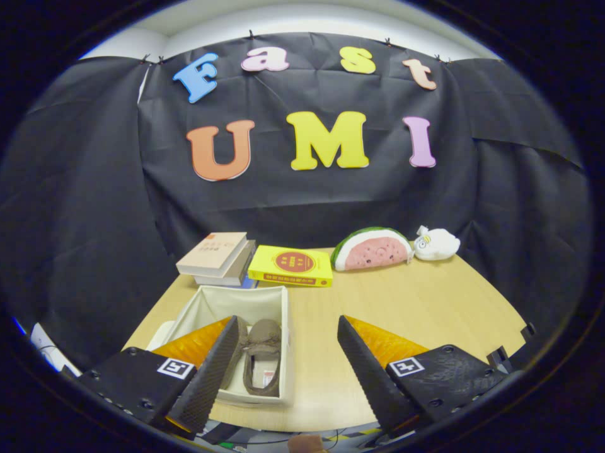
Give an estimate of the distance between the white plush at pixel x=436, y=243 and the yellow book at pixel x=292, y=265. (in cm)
54.7
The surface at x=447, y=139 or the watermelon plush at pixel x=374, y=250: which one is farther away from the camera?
surface at x=447, y=139
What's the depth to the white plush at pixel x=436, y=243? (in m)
0.648
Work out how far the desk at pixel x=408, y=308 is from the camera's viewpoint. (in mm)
476
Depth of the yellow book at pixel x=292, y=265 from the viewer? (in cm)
65.4
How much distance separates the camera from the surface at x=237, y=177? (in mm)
902
